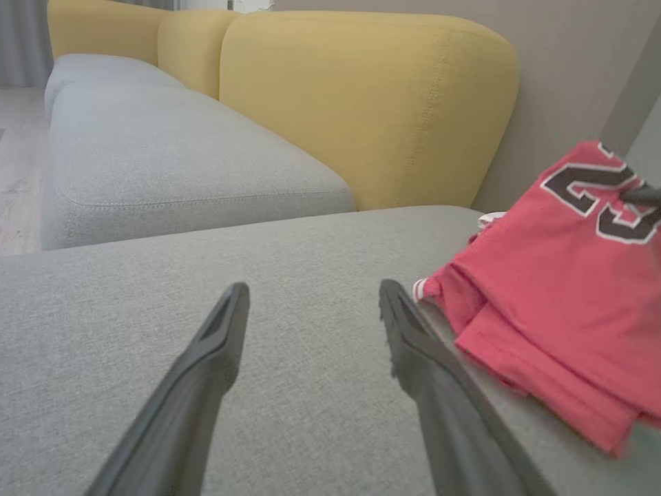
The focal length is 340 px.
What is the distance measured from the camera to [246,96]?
48.72 inches

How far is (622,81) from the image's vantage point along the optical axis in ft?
2.090

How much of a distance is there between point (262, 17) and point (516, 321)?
1.310 meters

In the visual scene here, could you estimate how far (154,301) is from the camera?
0.243 meters

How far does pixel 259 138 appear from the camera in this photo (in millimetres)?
824

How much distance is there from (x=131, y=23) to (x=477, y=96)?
96.79 inches

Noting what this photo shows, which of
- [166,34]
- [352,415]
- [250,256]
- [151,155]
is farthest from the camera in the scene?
[166,34]

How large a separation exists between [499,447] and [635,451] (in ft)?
0.894

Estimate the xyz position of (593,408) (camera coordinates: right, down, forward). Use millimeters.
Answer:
(164, 100, 208)

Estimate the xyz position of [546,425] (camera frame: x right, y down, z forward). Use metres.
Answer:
(0.144, 0.118, 0.222)

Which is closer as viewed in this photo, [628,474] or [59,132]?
[628,474]

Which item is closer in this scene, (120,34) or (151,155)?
(151,155)

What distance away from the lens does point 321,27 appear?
2.912 ft

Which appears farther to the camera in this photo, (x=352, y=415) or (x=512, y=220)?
(x=512, y=220)

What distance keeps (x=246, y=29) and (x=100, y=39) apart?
159.5 cm

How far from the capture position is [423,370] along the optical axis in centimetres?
7.6

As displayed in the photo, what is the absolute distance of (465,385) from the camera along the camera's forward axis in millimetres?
68

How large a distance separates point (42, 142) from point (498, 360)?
2114mm

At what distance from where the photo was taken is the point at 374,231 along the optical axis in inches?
17.58

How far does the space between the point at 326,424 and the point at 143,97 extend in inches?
45.42

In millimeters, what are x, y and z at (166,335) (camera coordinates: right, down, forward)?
(-109, 59, 215)

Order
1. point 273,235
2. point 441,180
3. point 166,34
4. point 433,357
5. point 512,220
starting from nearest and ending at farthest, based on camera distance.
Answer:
point 433,357 → point 512,220 → point 273,235 → point 441,180 → point 166,34

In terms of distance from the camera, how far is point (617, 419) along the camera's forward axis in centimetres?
20.2
